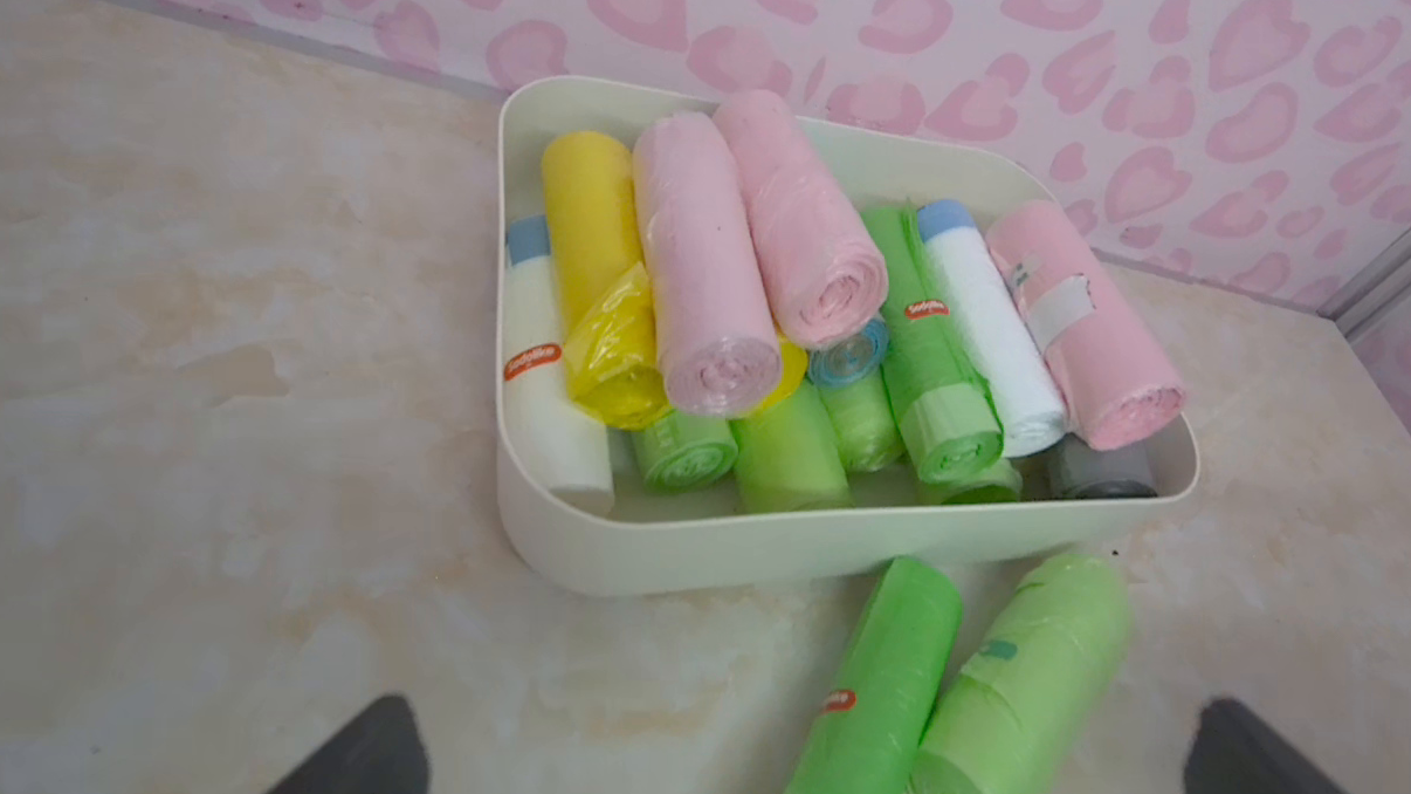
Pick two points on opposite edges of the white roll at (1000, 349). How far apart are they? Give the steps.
True size ≈ 14.6 cm
Endpoints: (939, 202), (1043, 450)
Apparent size = √((1043 - 939)² + (450 - 202)²) = 269 px
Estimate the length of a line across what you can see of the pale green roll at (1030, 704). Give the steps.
True size ≈ 5.4 cm
Endpoints: (964, 665), (1078, 733)
Apparent size = √((1078 - 964)² + (733 - 665)²) = 133 px
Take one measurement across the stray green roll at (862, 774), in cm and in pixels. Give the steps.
True size ≈ 4.0 cm
Endpoints: (802, 752), (903, 790)
Apparent size = √((903 - 802)² + (790 - 752)²) = 108 px
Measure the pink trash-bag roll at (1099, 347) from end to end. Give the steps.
True size ≈ 13.5 cm
Endpoints: (1028, 202), (1144, 437)
Apparent size = √((1144 - 1028)² + (437 - 202)²) = 262 px
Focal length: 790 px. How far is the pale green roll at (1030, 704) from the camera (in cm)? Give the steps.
Distance from the camera = focal length · true size / apparent size = 790 · 5.4 / 133 = 32.1 cm
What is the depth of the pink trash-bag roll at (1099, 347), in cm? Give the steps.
Distance from the camera = focal length · true size / apparent size = 790 · 13.5 / 262 = 40.7 cm
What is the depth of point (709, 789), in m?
0.303
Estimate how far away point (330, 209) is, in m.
0.410
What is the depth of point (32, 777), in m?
0.238
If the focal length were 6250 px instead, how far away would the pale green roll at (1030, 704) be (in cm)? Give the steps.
Distance from the camera = focal length · true size / apparent size = 6250 · 5.4 / 133 = 253.8 cm
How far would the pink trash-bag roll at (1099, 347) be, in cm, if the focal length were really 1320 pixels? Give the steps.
Distance from the camera = focal length · true size / apparent size = 1320 · 13.5 / 262 = 68.0 cm
